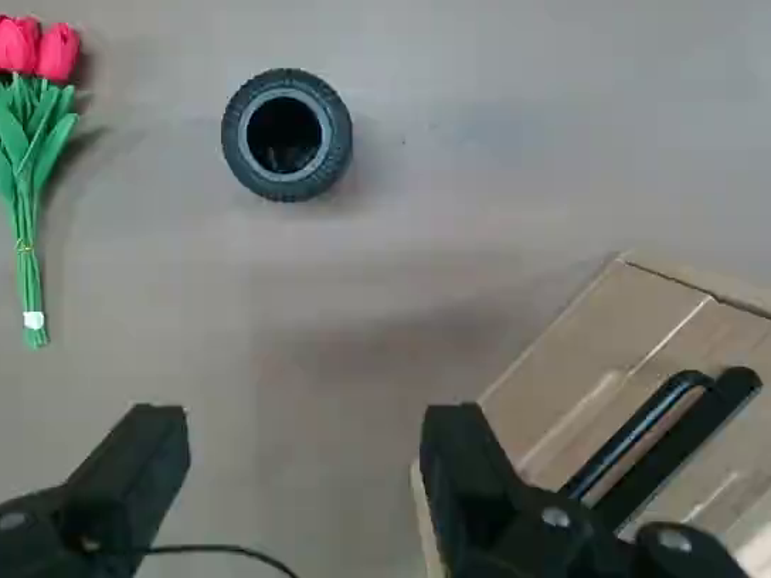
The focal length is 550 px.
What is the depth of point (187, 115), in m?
0.57
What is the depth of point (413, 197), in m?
0.58
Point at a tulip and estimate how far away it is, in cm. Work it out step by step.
Position in the image: (58, 50)
Endpoints: (51, 79), (64, 24)
Span in pixels = √((64 − 51)² + (79 − 24)²) = 57 px
Real span ≈ 5.3 cm
Depth = focal length × real span / span in pixels = 550 × 5.3 / 57 = 51.1 cm
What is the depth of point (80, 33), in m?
0.56
